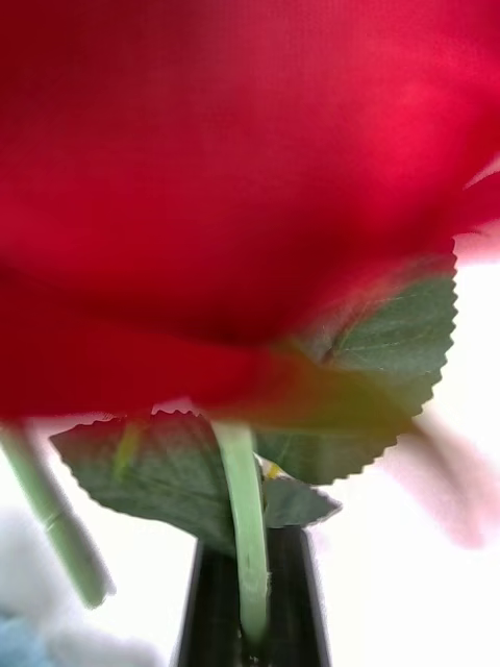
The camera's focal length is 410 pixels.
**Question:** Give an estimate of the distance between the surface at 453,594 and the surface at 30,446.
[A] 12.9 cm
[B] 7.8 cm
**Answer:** A

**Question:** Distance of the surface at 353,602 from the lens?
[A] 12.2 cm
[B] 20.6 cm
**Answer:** A

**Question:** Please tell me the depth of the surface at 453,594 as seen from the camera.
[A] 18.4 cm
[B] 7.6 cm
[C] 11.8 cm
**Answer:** C

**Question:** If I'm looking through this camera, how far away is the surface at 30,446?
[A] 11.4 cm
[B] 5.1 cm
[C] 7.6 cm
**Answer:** A

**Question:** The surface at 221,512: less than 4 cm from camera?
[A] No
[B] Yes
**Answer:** A

